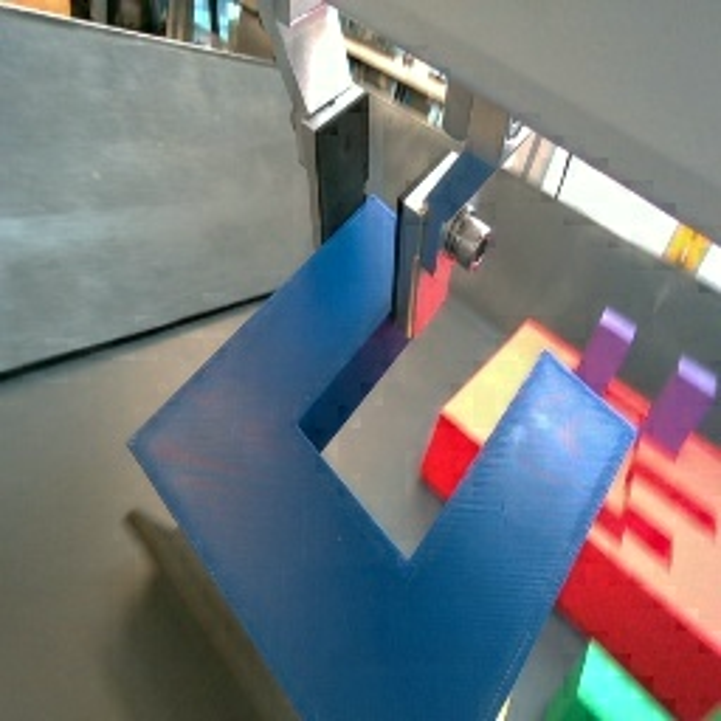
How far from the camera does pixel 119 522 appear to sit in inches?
10.05

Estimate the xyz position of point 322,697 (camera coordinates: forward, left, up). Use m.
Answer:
(0.129, 0.009, -0.075)

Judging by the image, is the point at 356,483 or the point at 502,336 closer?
the point at 356,483

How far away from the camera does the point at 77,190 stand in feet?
1.135

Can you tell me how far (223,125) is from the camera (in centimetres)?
46.8

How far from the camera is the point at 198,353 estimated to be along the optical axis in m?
0.378

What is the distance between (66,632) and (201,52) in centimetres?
42.9

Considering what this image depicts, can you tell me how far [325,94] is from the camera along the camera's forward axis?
0.174 metres

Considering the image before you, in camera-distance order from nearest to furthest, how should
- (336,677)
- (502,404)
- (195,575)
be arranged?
(336,677) < (195,575) < (502,404)

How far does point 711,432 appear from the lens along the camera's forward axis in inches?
19.08

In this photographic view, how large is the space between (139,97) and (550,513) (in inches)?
16.74

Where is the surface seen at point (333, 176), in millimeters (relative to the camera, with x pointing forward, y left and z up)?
(188, 8, 59)

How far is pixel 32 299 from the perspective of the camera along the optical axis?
31.0 cm

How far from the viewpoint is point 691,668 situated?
10.46 inches

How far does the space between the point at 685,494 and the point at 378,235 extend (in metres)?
0.333

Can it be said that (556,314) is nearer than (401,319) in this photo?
No

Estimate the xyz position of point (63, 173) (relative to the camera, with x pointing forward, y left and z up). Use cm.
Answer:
(34.0, 22.6, 11.0)

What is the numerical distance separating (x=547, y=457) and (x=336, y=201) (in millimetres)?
118

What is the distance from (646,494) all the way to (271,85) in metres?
0.505

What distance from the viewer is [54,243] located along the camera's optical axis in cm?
32.7

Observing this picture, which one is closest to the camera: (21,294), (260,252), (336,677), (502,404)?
(336,677)

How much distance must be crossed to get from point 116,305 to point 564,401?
1.083ft

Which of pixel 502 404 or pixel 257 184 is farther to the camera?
pixel 257 184
